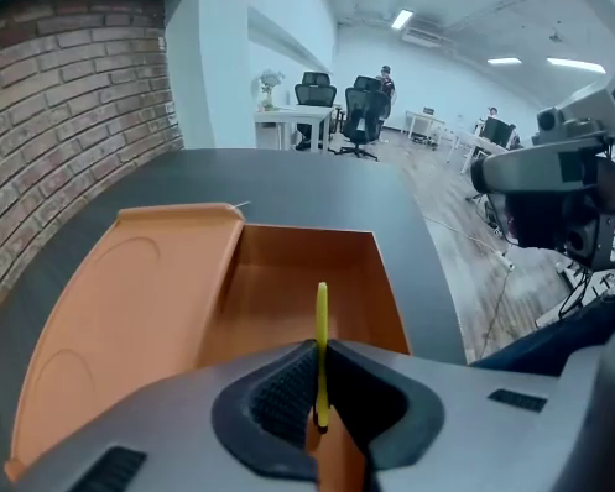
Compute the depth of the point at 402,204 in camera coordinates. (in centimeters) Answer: It's roughly 30.8 centimeters from the lens.
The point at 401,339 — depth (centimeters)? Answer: About 10.2 centimeters from the camera.
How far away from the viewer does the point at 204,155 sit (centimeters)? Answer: The depth is 48.3 centimeters.
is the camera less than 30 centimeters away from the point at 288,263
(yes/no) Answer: yes
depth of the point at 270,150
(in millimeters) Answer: 495 millimeters.
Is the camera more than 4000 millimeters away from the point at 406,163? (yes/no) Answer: no
